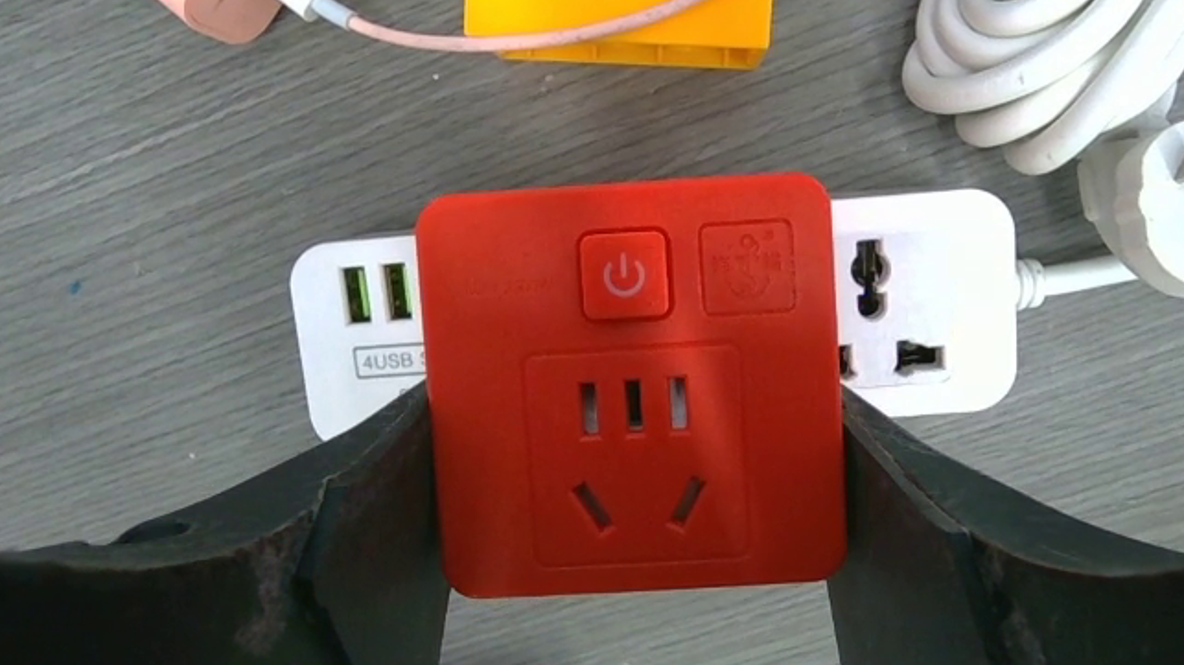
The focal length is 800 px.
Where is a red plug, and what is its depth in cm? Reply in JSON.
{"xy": [630, 299], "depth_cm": 11.1}
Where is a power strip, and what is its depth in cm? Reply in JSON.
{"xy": [923, 244], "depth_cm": 16.8}
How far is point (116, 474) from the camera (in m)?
0.22
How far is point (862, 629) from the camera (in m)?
0.11
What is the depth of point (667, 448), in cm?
11.4
